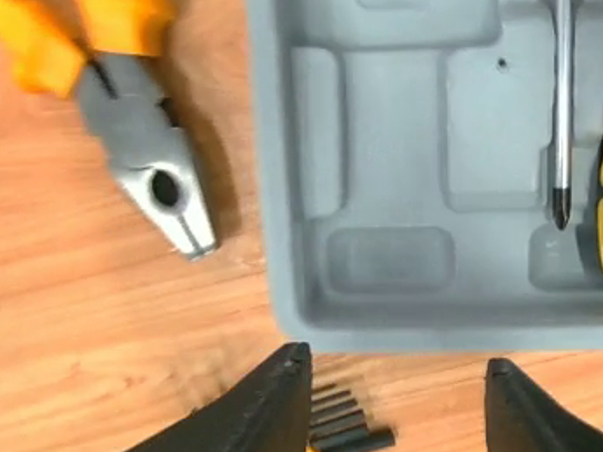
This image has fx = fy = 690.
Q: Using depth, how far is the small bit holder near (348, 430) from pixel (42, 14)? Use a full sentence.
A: The estimated distance from pixel (42, 14) to the small bit holder near (348, 430) is 14.5 centimeters.
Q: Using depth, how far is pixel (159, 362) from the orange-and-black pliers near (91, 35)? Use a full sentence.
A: The estimated distance from the orange-and-black pliers near (91, 35) to pixel (159, 362) is 10.0 centimeters.
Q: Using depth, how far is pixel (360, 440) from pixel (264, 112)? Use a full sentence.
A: The estimated distance from pixel (264, 112) to pixel (360, 440) is 10.5 centimeters.
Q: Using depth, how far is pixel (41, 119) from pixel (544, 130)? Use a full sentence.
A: The estimated distance from pixel (544, 130) to pixel (41, 119) is 14.7 centimeters.
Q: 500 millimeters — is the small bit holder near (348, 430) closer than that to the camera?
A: Yes.
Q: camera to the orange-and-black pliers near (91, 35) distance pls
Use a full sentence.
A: The distance between the lens and the orange-and-black pliers near (91, 35) is 19.1 centimeters.
